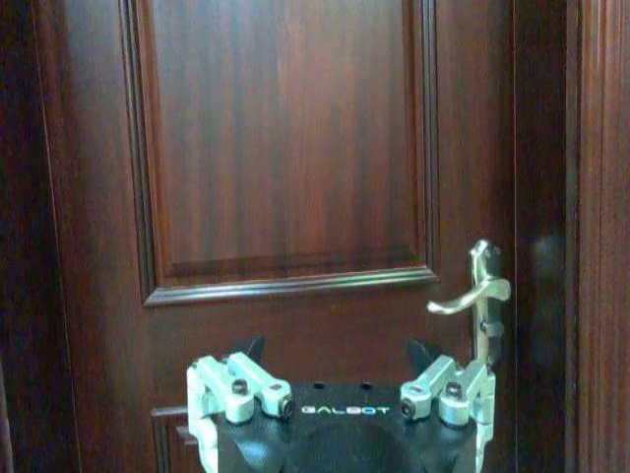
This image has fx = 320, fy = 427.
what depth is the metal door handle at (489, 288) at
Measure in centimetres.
I'd estimate 43.2 centimetres.
